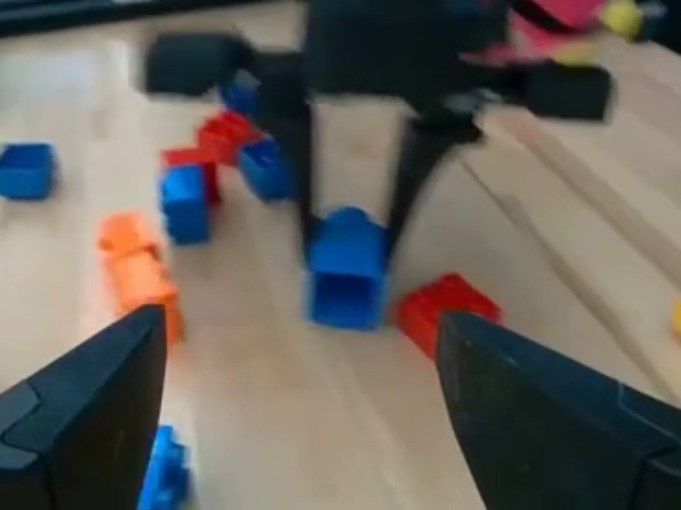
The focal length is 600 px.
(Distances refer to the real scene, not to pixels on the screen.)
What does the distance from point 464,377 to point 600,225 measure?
0.28 m

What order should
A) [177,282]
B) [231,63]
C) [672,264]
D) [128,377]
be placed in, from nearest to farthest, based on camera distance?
1. [128,377]
2. [231,63]
3. [177,282]
4. [672,264]

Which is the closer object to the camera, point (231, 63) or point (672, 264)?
point (231, 63)

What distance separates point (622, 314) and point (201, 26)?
45.2 centimetres

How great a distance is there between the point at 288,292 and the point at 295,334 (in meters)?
0.03

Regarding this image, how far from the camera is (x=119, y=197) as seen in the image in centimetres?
35.6

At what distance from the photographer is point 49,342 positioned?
269mm

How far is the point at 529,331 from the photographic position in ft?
0.95

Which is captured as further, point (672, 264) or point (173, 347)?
point (672, 264)

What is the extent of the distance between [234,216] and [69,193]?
0.361 feet

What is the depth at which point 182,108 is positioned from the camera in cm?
44.3

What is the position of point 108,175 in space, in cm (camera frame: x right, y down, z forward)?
(-15.2, -5.2, 37.5)

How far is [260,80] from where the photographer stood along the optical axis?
24.2 cm

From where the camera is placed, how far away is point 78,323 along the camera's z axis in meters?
0.28

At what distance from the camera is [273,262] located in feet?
1.04

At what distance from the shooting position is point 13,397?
0.07 meters

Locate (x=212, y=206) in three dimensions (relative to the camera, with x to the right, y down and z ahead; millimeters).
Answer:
(-77, -29, 351)

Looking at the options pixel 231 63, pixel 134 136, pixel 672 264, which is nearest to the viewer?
pixel 231 63

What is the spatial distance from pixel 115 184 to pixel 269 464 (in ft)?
0.71

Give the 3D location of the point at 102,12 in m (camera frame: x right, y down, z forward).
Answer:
(-0.238, -0.244, 0.567)

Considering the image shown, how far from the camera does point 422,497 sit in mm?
226

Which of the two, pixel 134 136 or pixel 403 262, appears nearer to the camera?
pixel 403 262

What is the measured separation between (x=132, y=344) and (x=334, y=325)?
8.08 inches
